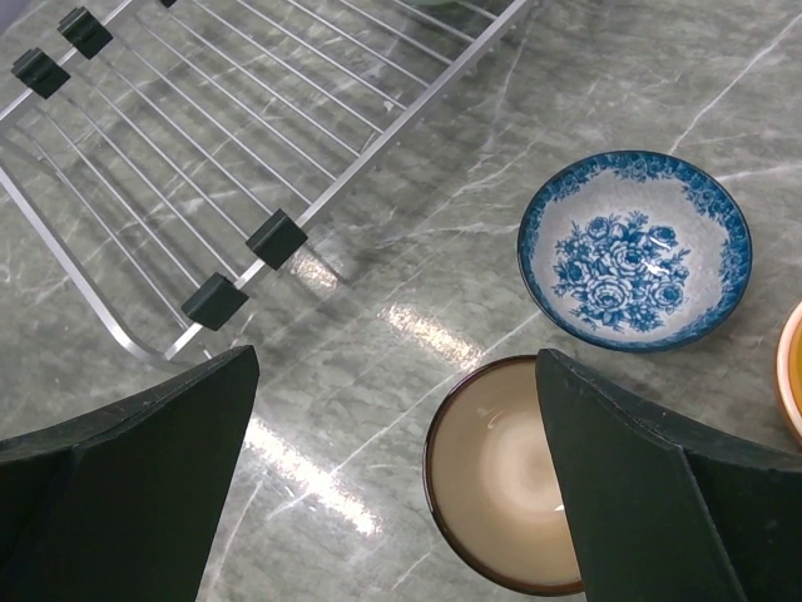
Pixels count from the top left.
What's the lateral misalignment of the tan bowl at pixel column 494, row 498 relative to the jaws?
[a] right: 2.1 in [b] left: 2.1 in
[a]
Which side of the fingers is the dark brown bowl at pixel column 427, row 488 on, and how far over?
Right: 0.6 in
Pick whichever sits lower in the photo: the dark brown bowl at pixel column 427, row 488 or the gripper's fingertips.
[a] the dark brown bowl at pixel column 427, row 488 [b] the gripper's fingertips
[a]
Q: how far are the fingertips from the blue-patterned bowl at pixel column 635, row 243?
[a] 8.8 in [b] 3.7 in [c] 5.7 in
[a]
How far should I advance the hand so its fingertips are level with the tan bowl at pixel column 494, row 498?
0.5 in
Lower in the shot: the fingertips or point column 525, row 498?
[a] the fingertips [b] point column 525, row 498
[b]
